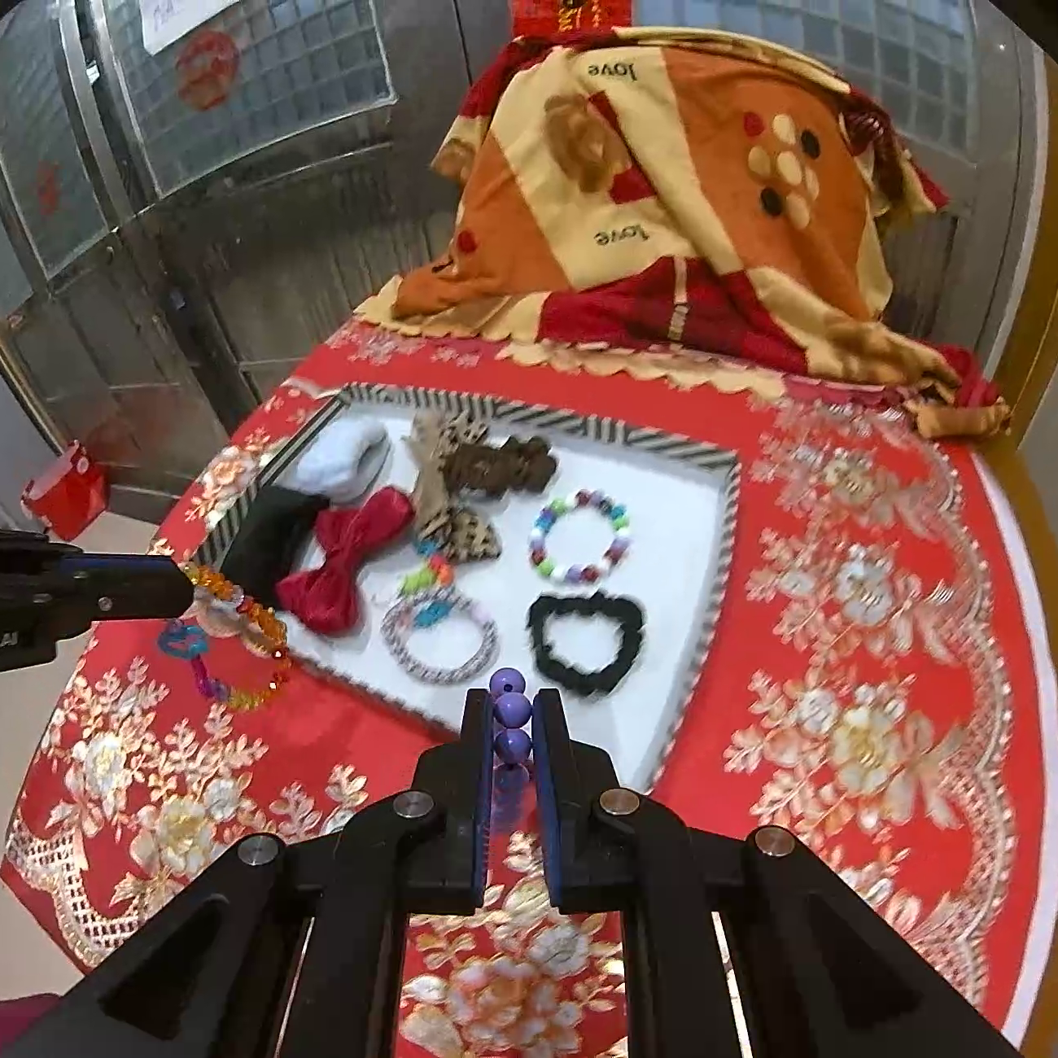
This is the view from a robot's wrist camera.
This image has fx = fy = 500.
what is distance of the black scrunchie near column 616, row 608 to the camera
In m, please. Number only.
0.27

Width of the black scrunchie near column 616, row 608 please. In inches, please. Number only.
2

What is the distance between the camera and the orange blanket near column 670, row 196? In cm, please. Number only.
39

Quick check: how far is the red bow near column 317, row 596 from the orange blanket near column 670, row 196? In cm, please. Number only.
52

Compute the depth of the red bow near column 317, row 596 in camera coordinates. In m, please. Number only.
0.29

